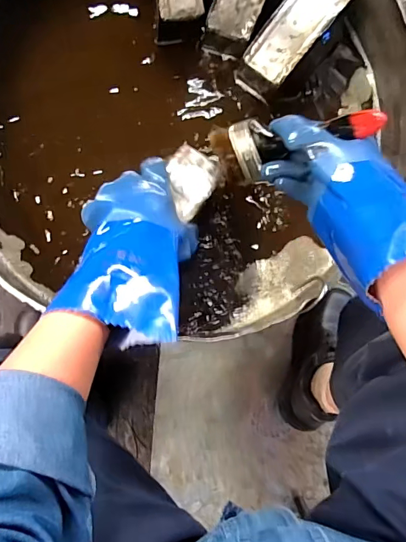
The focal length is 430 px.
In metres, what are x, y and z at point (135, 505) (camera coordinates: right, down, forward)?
(-0.067, 0.229, 0.421)

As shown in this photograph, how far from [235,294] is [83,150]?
0.872 ft

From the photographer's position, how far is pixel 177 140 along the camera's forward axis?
547 mm

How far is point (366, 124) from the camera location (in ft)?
1.301

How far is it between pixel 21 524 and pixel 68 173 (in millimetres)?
391

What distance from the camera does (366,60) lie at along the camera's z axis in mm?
583

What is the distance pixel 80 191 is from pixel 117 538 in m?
0.373

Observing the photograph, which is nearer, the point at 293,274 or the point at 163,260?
the point at 163,260

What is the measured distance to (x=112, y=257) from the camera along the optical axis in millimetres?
362

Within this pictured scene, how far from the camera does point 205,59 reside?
0.565 meters

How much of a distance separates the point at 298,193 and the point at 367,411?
22.7 cm

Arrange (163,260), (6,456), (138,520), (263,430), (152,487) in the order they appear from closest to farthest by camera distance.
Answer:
1. (6,456)
2. (163,260)
3. (138,520)
4. (152,487)
5. (263,430)

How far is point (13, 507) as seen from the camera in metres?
0.261

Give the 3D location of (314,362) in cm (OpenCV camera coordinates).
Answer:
(17.9, 14.9, 73.3)

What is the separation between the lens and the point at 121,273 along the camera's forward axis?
35.4 cm

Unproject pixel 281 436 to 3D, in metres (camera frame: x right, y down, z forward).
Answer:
(0.140, 0.302, 0.815)

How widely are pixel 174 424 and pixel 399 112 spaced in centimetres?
60.5

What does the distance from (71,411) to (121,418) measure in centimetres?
50.3

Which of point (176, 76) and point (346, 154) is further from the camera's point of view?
point (176, 76)

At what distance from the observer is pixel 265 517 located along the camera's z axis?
0.374 meters

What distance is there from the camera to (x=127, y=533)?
399 millimetres

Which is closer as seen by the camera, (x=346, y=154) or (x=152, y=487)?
(x=346, y=154)

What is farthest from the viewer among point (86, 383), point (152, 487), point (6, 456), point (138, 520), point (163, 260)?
point (152, 487)
